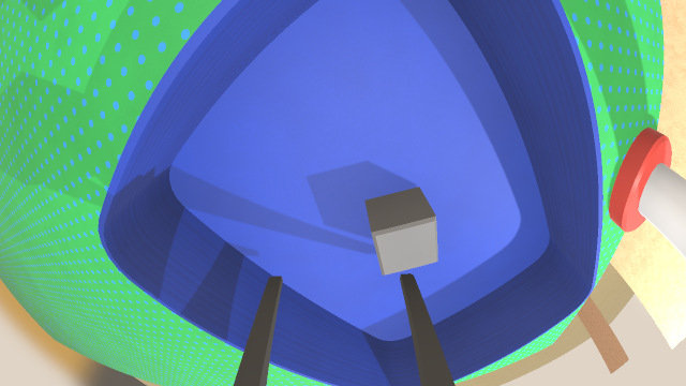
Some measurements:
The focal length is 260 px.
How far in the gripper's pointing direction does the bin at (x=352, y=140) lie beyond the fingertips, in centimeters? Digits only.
1.3

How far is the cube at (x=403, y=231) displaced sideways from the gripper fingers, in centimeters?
right 2.2

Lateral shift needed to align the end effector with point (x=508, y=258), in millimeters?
right 107

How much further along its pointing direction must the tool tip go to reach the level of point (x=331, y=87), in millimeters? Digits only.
12

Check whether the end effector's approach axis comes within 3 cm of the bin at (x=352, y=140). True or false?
False

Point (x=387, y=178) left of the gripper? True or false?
False

